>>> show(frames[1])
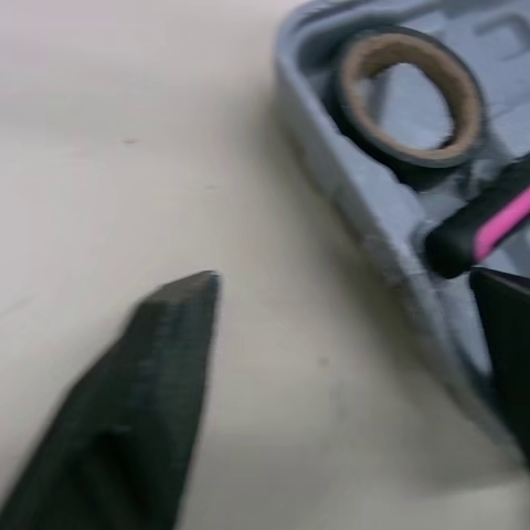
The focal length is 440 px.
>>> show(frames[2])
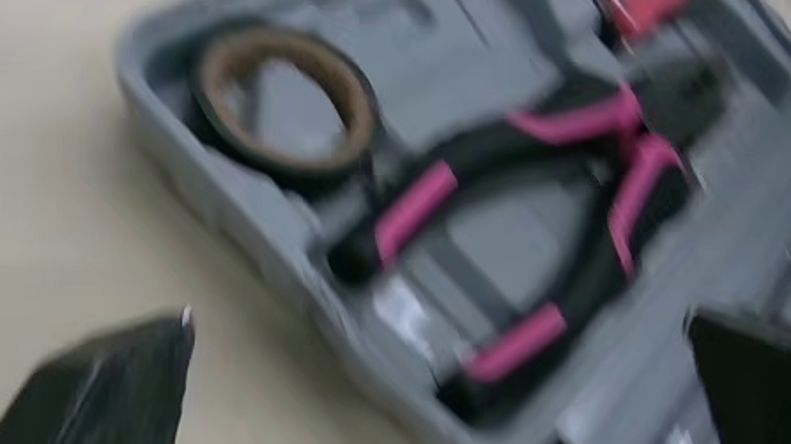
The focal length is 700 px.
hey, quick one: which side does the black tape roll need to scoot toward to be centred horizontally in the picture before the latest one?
left
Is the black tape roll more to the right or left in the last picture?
left
